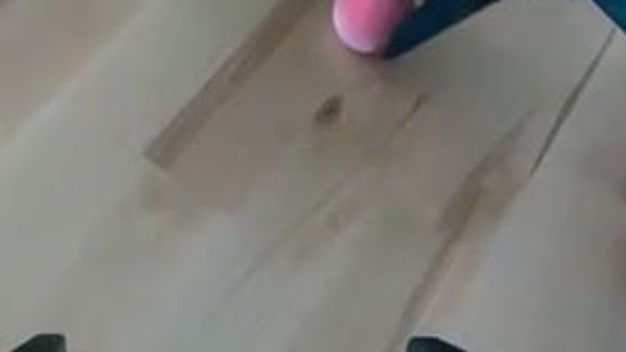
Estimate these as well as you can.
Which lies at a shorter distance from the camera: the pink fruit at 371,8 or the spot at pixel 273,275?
spot at pixel 273,275
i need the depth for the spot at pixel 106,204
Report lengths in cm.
27
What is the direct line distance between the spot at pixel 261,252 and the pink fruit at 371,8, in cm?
12
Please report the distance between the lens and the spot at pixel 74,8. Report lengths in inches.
12
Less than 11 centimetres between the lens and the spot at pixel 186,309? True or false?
false
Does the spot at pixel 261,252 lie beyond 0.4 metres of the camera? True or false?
false
